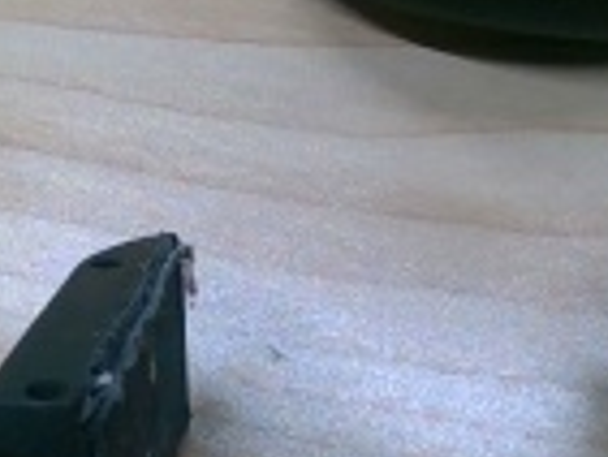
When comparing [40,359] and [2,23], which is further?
[2,23]

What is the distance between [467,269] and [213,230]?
33mm

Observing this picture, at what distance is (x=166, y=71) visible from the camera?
13.7 centimetres

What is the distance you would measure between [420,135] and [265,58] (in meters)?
0.026

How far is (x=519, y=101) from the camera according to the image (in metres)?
0.134

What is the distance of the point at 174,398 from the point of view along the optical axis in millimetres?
92

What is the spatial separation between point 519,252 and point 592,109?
1.05 inches

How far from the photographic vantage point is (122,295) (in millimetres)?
84

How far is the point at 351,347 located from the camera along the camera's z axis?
0.114m

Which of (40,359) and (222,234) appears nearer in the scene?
(40,359)

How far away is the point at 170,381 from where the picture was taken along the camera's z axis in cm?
9.1

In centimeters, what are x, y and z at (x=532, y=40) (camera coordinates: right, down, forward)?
(3.4, -2.8, 13.9)

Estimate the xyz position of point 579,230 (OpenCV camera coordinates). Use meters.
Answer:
(0.036, 0.000, 0.122)

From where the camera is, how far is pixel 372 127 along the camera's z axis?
0.131m

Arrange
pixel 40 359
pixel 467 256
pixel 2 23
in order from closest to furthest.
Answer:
pixel 40 359 → pixel 467 256 → pixel 2 23

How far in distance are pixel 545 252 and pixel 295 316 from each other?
34mm

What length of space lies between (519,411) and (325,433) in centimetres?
2.3

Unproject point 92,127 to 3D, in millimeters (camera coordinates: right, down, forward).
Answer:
(-29, -14, 132)

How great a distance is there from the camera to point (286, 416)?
0.109m

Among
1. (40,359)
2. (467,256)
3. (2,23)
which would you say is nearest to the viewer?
(40,359)

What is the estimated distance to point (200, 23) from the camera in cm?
14.2

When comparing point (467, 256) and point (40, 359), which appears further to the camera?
point (467, 256)
